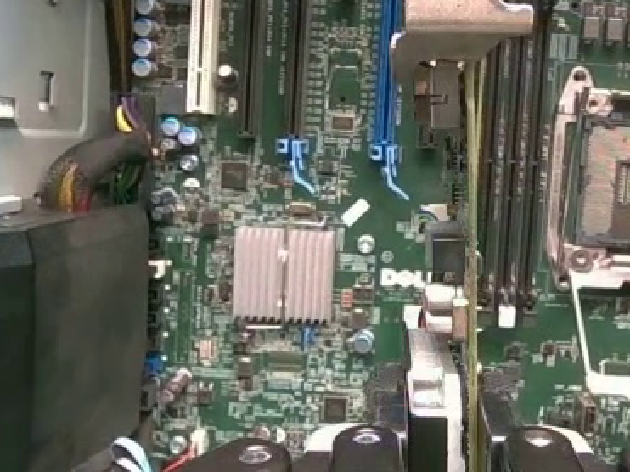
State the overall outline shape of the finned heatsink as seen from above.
roughly square
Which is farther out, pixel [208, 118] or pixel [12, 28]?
pixel [208, 118]
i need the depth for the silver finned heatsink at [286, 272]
~30.7 cm
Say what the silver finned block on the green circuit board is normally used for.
cooling a chip
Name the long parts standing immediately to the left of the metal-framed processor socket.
black memory slots
